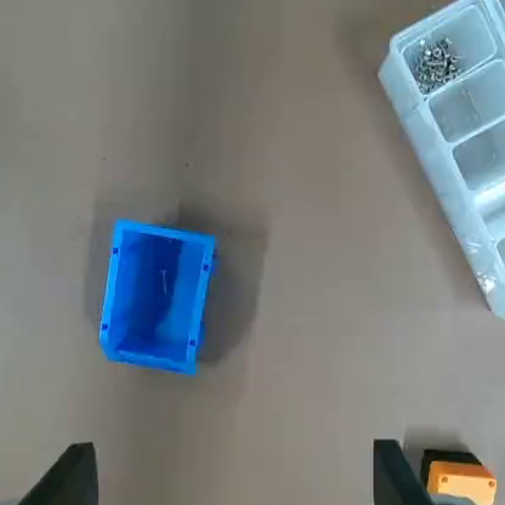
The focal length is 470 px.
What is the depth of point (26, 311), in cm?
61.6
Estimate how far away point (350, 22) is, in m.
0.560
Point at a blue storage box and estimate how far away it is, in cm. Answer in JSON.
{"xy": [159, 273], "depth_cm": 60.4}
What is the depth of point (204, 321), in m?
0.612
